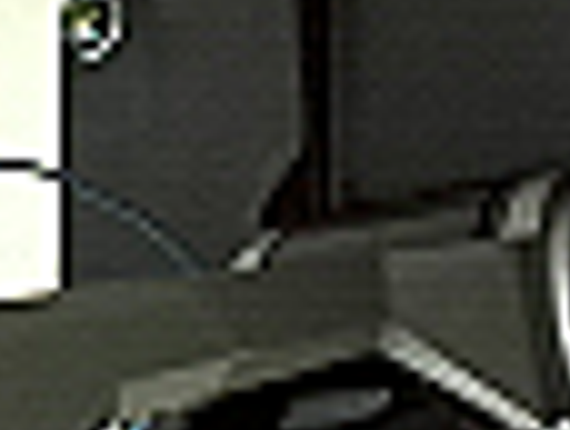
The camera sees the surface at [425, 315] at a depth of 0.320m.
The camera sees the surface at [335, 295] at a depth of 0.298m.
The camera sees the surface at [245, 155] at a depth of 0.576m.
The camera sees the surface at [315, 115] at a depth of 0.557m.
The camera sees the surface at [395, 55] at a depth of 0.553m.
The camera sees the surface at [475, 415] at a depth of 0.355m.
